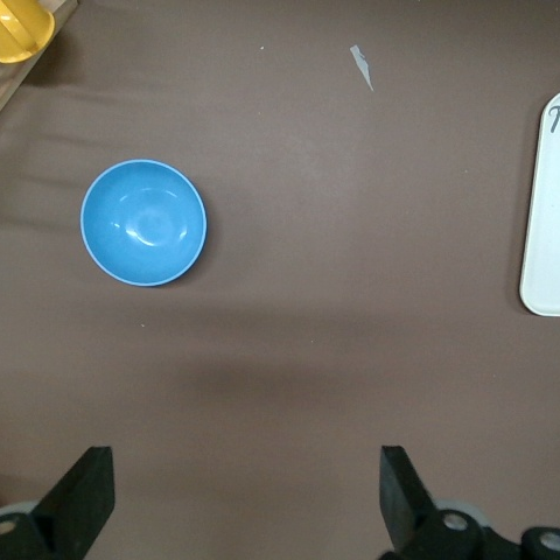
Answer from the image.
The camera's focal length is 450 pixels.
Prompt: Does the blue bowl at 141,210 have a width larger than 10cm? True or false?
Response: True.

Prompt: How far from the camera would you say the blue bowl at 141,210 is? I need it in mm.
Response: 517

